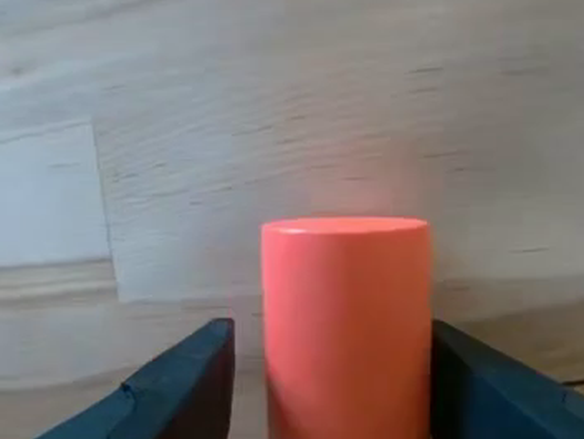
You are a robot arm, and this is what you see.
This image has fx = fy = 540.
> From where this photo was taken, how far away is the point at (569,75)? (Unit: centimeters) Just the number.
8.9
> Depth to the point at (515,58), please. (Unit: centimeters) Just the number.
9.1
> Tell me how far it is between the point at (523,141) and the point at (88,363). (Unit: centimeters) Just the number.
10.2
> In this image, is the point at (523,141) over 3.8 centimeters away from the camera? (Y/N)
Y
